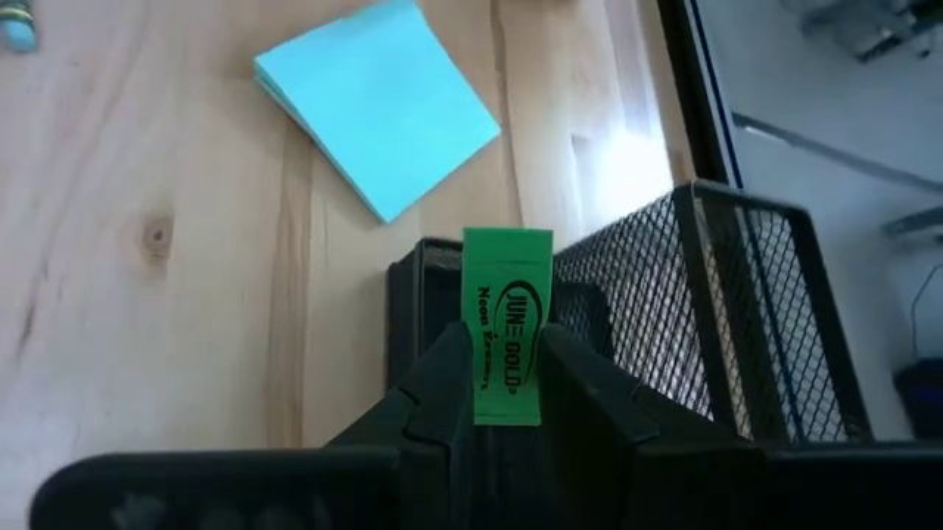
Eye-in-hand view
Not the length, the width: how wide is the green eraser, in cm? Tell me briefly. 1.6 centimeters or so.
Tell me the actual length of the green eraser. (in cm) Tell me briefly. Approximately 4.5 centimeters.
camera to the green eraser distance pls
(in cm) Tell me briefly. 10.3 centimeters.
